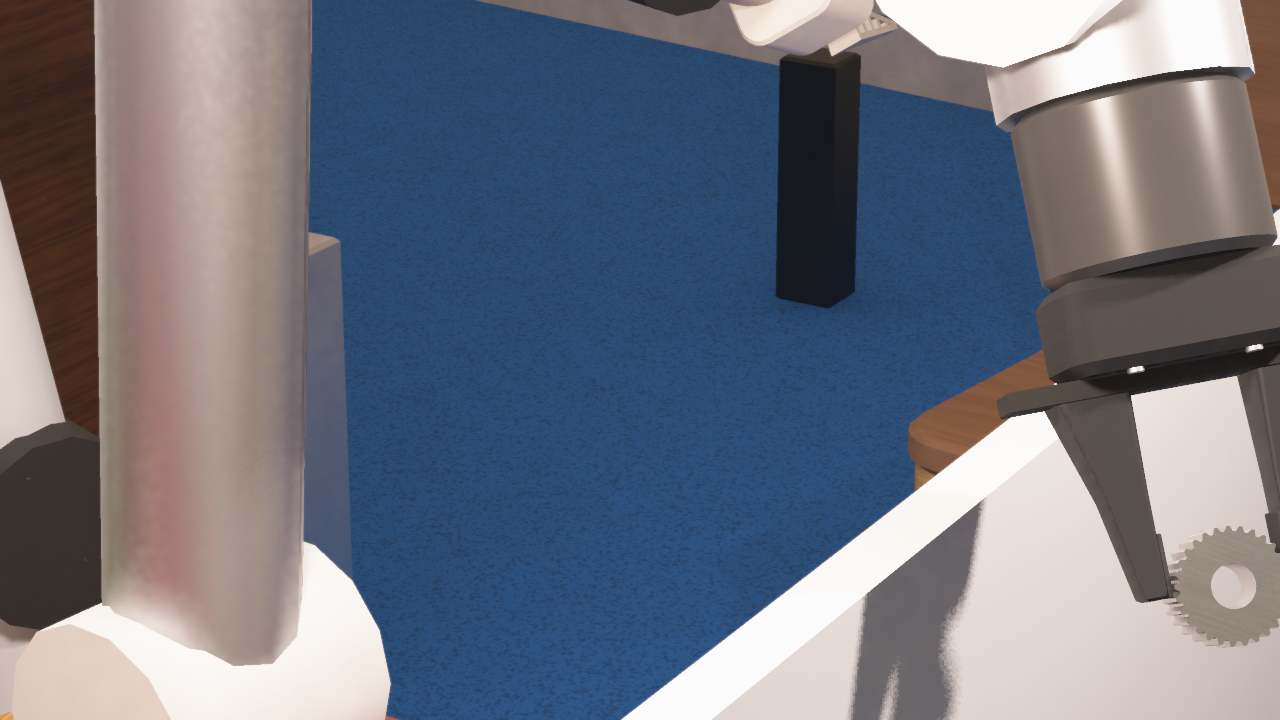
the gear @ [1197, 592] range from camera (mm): 876
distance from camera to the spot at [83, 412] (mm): 2910
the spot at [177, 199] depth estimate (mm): 1076
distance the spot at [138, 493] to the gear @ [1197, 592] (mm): 417
